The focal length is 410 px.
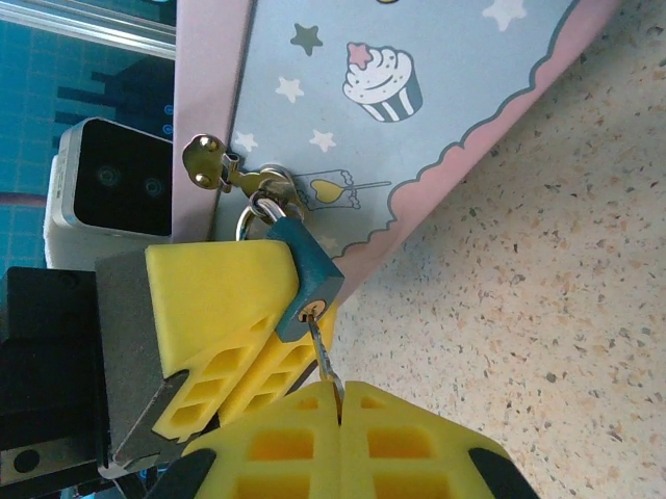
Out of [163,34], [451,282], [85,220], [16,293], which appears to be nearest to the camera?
[16,293]

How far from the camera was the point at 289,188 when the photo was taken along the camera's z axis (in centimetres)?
11.4

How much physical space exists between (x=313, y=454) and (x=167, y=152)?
0.489 ft

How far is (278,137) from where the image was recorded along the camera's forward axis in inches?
4.09

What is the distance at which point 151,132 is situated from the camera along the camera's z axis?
2.333ft

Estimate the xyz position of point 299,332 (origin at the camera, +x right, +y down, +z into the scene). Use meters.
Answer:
(-0.009, 0.021, 0.108)

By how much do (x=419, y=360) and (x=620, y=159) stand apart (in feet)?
0.417

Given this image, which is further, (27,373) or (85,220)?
(85,220)

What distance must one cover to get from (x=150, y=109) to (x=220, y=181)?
70.4cm

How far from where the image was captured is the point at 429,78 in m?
0.082

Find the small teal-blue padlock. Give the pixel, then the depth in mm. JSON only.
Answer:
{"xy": [309, 272], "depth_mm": 102}

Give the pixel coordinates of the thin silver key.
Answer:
(327, 356)

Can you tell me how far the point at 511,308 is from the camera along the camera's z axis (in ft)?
0.513

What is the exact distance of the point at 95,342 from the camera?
0.434ft

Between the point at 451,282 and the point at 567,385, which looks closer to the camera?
the point at 567,385

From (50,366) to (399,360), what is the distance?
162 millimetres

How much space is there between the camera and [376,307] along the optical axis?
0.831 ft

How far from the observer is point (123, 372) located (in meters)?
0.106

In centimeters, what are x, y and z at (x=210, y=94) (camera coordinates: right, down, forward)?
(-2.9, -3.8, 9.6)
